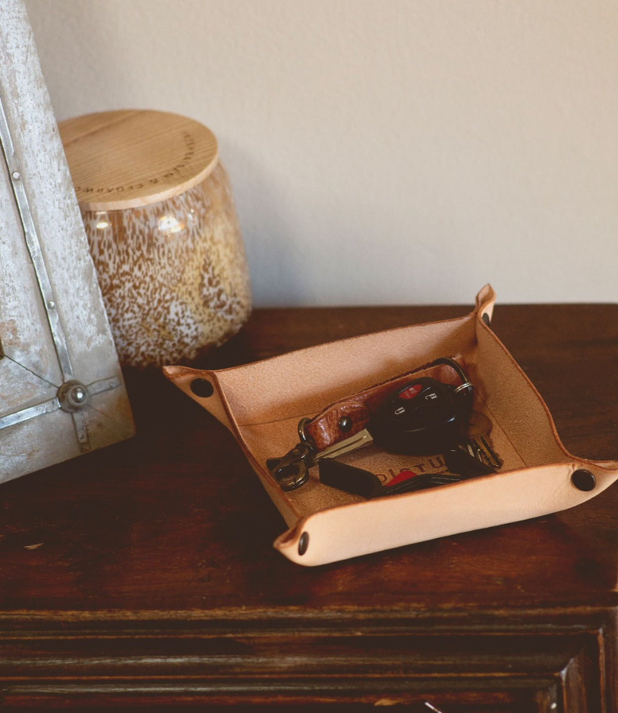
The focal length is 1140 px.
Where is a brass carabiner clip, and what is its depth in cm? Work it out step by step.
Position in the image: (292, 466)
Endpoints: (278, 482), (310, 445)
Apparent size = √((310 − 278)² + (482 − 445)²) = 49 px
Physical size ≈ 2.4 cm
Depth = focal length × physical size / apparent size = 1140 × 2.4 / 49 = 55.8 cm
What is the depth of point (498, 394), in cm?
57.7
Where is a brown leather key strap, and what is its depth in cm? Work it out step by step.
Position in the image: (366, 403)
Endpoints: (306, 436), (460, 357)
Apparent size = √((460 − 306)² + (436 − 357)²) = 173 px
Physical size ≈ 8.7 cm
Depth = focal length × physical size / apparent size = 1140 × 8.7 / 173 = 57.3 cm
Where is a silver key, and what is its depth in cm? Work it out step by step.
Position in the image: (346, 445)
Endpoints: (314, 459), (372, 435)
Apparent size = √((372 − 314)² + (459 − 435)²) = 63 px
Physical size ≈ 3.1 cm
Depth = focal length × physical size / apparent size = 1140 × 3.1 / 63 = 56.1 cm
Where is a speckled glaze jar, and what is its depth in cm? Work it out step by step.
Position in the image: (160, 233)
Endpoints: (124, 113), (195, 357)
Apparent size = √((195 − 124)² + (357 − 113)²) = 254 px
Physical size ≈ 13.6 cm
Depth = focal length × physical size / apparent size = 1140 × 13.6 / 254 = 61.0 cm
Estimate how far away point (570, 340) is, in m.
0.66
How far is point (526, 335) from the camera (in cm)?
66.9
